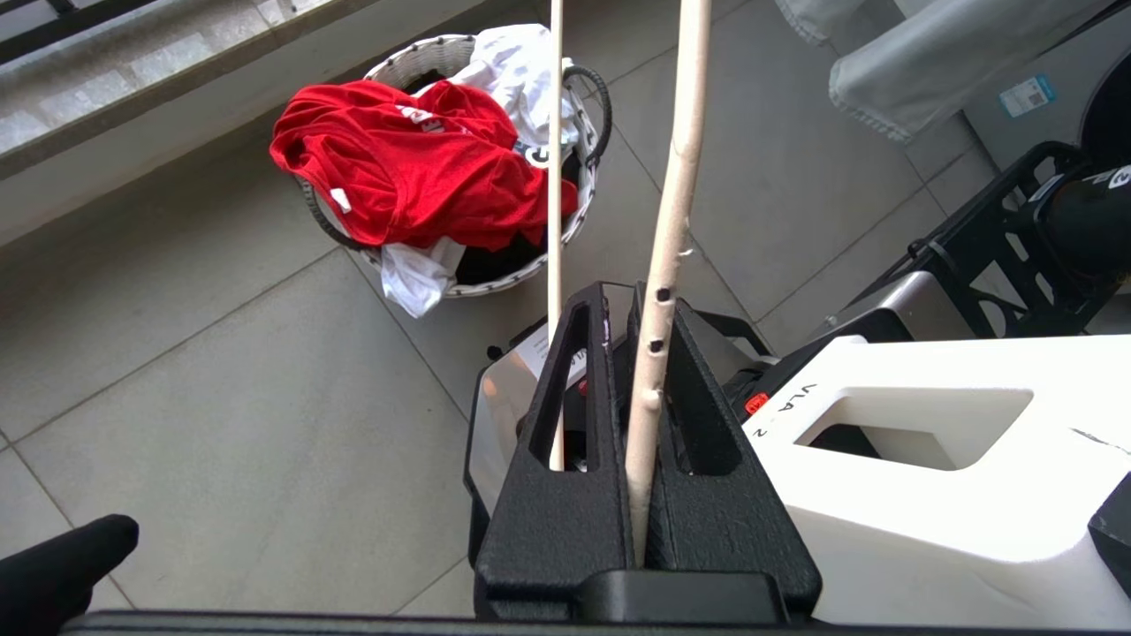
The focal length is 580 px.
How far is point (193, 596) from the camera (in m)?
0.960
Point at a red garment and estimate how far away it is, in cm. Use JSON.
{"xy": [434, 177], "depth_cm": 71.1}
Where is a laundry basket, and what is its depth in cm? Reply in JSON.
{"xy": [437, 54], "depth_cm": 81.6}
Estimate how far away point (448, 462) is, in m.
1.079
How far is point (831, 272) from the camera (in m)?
1.324
